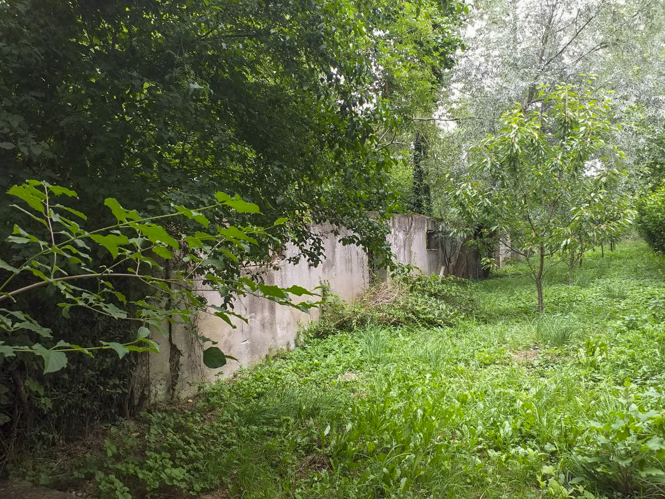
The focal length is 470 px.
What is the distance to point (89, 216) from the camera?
2957 millimetres

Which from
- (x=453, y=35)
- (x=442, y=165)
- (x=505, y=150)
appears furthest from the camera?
(x=442, y=165)

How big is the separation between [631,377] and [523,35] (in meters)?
9.70

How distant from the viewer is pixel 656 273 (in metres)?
11.8

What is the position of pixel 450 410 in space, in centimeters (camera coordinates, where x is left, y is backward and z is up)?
(-97, -384, -132)

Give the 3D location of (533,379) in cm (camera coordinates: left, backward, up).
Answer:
(-197, -457, -127)

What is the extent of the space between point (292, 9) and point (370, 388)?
341 centimetres

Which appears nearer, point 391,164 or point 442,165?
point 391,164

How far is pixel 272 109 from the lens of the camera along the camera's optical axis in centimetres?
373

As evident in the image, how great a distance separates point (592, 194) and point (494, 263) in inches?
84.3

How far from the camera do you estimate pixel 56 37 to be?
2.67 metres

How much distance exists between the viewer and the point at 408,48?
689 centimetres

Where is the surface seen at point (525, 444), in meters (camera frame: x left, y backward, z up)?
(-1.40, -3.39, -1.41)

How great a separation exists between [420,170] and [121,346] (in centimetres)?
1314

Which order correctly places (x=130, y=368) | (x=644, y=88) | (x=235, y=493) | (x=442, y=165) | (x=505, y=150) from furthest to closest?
(x=442, y=165), (x=644, y=88), (x=505, y=150), (x=130, y=368), (x=235, y=493)

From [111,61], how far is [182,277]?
2032 mm

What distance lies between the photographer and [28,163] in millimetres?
2795

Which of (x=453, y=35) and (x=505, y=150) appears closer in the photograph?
(x=505, y=150)

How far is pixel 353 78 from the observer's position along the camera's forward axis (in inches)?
143

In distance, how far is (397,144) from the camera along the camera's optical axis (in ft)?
43.9

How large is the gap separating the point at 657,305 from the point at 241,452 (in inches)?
262

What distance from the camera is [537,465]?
3098 mm

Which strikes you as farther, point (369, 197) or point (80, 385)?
point (369, 197)
